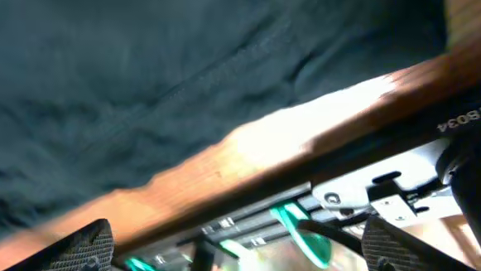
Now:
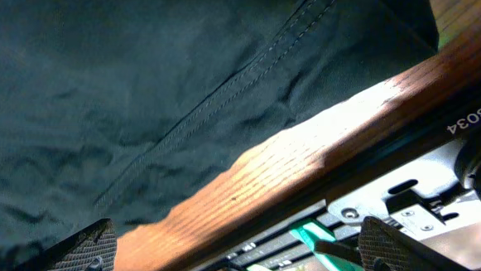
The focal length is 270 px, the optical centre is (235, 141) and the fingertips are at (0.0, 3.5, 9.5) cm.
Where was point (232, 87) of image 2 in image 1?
[241, 57]
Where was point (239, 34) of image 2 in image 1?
[259, 3]
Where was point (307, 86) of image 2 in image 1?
[316, 68]
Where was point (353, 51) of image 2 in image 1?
[367, 40]
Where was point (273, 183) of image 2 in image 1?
[260, 162]
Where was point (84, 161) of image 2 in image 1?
[67, 116]
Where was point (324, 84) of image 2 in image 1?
[333, 68]
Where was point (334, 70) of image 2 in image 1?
[347, 55]
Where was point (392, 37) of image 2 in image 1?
[406, 30]
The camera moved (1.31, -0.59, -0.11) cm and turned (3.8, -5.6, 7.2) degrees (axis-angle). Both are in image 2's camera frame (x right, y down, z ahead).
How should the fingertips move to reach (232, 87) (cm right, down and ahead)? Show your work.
Match in image 1: (241, 57)
Lens distortion: small
Without the rotation = (241, 57) rotated by (-3.8, 5.6, -7.2) degrees = (258, 74)
Disparity in x = 258 - 232 = 26 px
Pixels from centre = 258 - 235 = 23 px
Depth = (focal length · move right - pixels from centre · move ahead) / disparity = (270 · 1.31 - 23 · (-0.11)) / 26 = (353.7 - (-2.53)) / 26 = 356.23 / 26 = 13.7 cm
Right of the camera = (x - centre x) · depth / focal length = (232 - 235) · 13.7 / 270 = -0.2 cm
Down from the camera = (y - centre y) · depth / focal length = (87 - 141) · 13.7 / 270 = -2.7 cm
Offset = (right, down, depth) - fingertips = (-0.2, -2.7, 13.7) - (0.0, 3.5, 9.5) = (-0.2, -6.2, 4.2) cm
Between the fingers? no
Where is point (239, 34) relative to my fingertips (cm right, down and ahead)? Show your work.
Match in image 1: (259, 3)
Lens distortion: small
Without the rotation = (259, 3) rotated by (-3.8, 5.6, -7.2) degrees = (269, 20)
Disparity in x = 269 - 239 = 30 px
Pixels from centre = 269 - 235 = 34 px
Depth = (focal length · move right - pixels from centre · move ahead) / disparity = (270 · 1.31 - 34 · (-0.11)) / 30 = (353.7 - (-3.74)) / 30 = 357.44 / 30 = 11.9 cm
Right of the camera = (x - centre x) · depth / focal length = (239 - 235) · 11.9 / 270 = 0.2 cm
Down from the camera = (y - centre y) · depth / focal length = (34 - 141) · 11.9 / 270 = -4.7 cm
Offset = (right, down, depth) - fingertips = (0.2, -4.7, 11.9) - (0.0, 3.5, 9.5) = (0.2, -8.2, 2.4) cm
Between the fingers? no
